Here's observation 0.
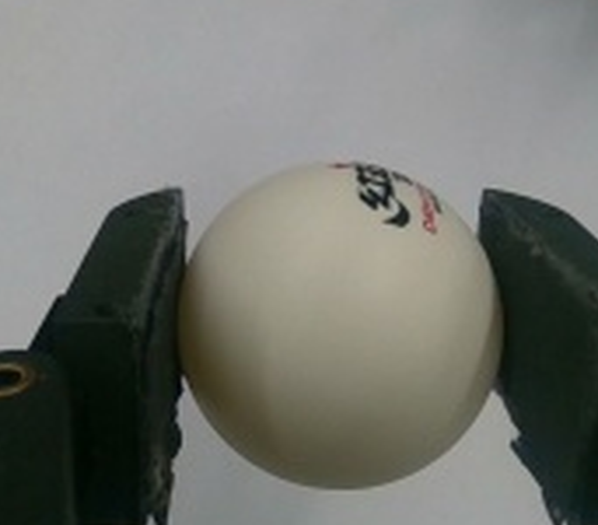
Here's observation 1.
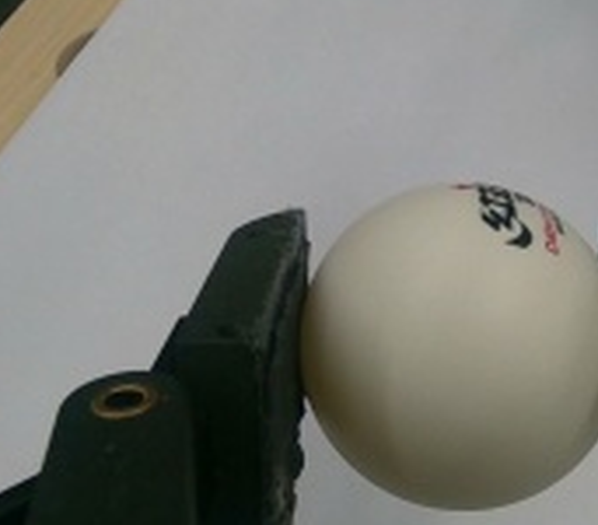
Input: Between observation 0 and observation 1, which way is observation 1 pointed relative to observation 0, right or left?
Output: Left.
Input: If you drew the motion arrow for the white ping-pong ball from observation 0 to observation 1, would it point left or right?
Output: Right.
